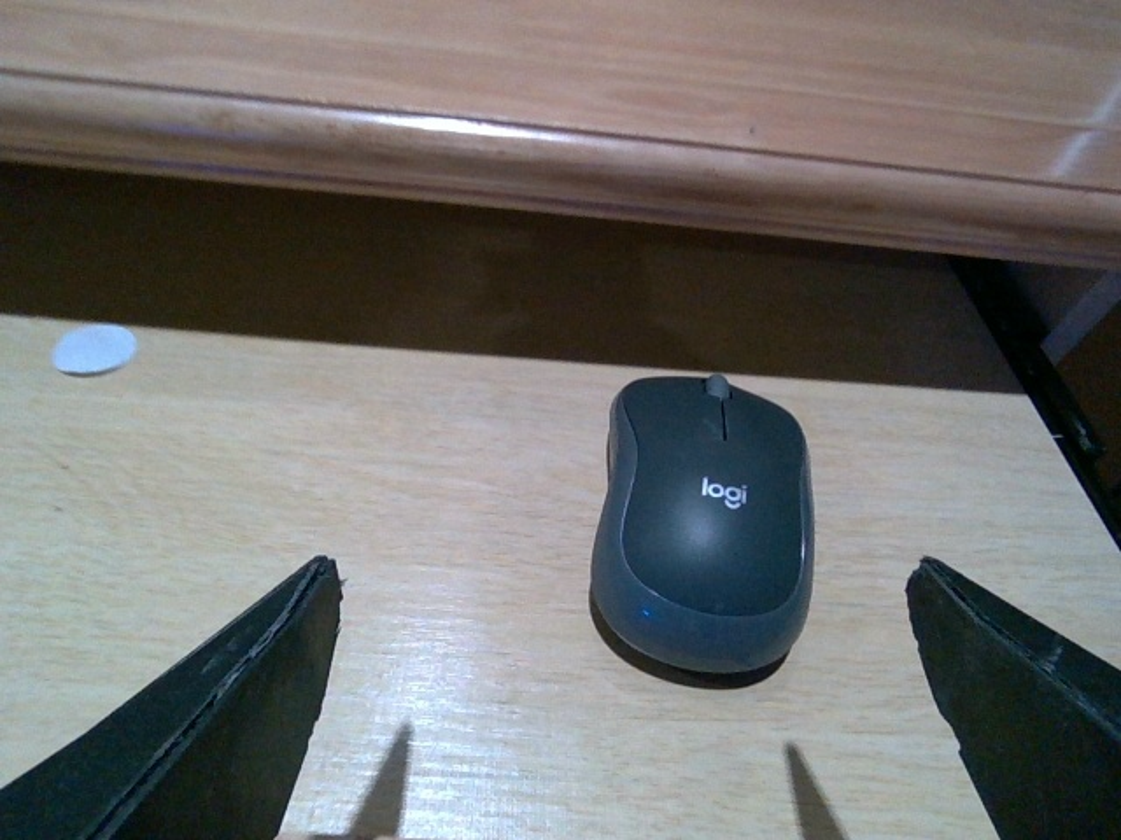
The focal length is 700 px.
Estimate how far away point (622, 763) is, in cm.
15.6
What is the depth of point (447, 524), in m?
0.194
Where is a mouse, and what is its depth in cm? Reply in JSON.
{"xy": [703, 555], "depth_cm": 16.1}
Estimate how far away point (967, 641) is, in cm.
8.7
